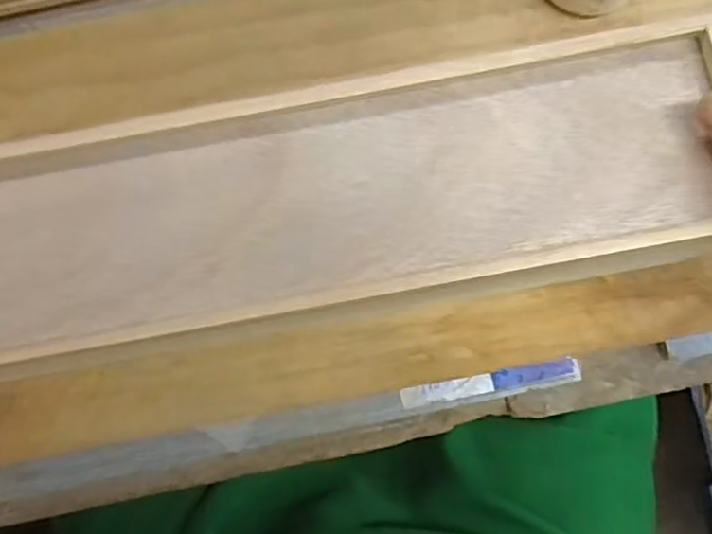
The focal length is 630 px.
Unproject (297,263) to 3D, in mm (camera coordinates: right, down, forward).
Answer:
(-26, -2, 272)

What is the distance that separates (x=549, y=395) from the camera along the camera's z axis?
14.70 inches

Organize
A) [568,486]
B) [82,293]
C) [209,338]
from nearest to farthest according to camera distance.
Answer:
[82,293] → [209,338] → [568,486]

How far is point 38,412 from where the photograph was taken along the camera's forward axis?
352mm

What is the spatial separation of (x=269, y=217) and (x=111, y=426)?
177 mm

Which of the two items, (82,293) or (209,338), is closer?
(82,293)

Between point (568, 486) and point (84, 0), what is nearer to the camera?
point (84, 0)

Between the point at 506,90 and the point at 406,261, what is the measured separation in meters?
0.090

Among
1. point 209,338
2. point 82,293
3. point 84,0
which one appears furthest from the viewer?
point 84,0

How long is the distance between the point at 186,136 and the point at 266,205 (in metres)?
0.048

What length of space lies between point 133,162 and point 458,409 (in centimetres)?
22.8

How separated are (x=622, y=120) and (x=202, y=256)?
7.74 inches

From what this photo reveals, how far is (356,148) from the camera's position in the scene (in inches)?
11.09

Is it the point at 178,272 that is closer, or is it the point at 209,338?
the point at 178,272

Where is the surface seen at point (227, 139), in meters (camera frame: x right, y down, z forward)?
(-0.059, -0.058, 0.282)

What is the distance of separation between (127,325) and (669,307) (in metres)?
0.290

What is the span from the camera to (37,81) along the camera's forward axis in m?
0.366

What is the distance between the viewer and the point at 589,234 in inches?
10.89

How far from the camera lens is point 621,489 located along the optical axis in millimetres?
438

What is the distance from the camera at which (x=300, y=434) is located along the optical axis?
366 mm

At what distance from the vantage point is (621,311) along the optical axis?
36.5 cm

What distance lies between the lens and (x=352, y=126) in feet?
0.933

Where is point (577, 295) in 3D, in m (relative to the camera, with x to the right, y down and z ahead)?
(0.123, 0.016, 0.359)
